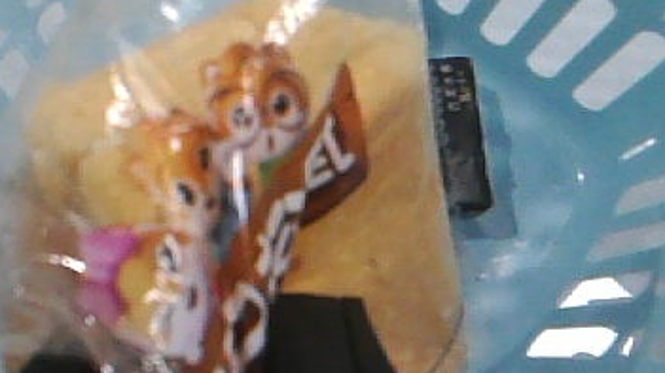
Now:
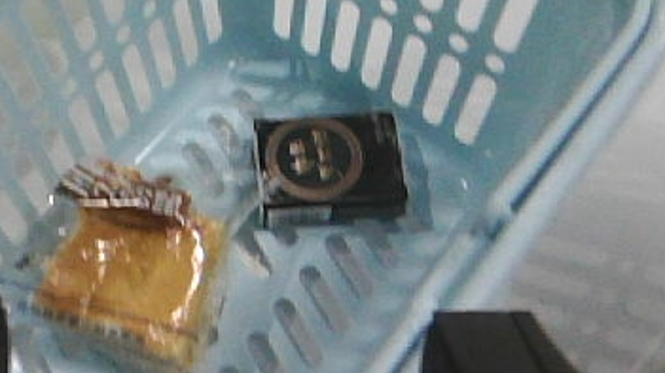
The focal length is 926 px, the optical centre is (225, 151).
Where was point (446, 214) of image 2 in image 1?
[543, 211]
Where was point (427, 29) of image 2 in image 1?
out of view
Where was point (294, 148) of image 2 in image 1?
hidden
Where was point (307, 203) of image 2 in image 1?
hidden
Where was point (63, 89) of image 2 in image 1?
out of view
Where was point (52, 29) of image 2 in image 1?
out of view
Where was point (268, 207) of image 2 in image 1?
hidden
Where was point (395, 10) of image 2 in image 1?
out of view
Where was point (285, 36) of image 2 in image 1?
out of view
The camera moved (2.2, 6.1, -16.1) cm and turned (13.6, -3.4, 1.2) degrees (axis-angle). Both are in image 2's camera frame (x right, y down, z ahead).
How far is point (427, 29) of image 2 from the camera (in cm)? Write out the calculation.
In image 1: out of view, so can't triangulate
Depth ≈ 43.6 cm
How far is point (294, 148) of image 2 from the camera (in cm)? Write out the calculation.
In image 1: hidden, so can't triangulate
Depth ≈ 46.3 cm
